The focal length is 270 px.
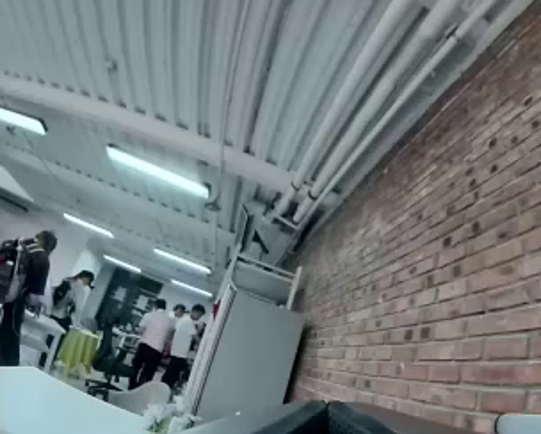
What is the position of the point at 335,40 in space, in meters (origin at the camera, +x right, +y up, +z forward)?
(0.366, 1.147, 1.588)

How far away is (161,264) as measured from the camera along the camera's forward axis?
4.896m

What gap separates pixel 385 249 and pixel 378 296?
0.759ft

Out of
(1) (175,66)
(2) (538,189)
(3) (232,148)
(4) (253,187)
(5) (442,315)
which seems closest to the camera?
(2) (538,189)

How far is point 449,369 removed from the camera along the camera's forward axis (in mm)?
513

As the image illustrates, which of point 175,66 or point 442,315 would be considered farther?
point 175,66

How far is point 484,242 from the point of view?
59.2 centimetres

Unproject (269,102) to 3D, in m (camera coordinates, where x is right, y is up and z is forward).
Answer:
(-0.025, 0.938, 2.196)

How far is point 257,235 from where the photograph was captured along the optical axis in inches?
120.60

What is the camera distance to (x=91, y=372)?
10.224 feet

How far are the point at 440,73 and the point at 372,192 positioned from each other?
811 mm

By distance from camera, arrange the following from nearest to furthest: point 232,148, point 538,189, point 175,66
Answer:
point 538,189
point 175,66
point 232,148

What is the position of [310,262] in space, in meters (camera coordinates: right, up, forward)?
(0.373, -0.425, 2.492)

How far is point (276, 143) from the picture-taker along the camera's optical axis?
2.547 meters

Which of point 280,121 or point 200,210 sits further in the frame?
point 200,210

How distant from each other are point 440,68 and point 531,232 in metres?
1.200

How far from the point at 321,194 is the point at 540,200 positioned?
1.775m

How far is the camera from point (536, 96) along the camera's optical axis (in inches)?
22.40

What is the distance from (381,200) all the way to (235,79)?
148.5cm

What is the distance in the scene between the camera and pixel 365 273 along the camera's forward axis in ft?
4.114

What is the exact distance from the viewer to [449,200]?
835 millimetres

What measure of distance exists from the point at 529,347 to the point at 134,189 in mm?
4824

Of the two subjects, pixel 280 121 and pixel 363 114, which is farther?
pixel 280 121
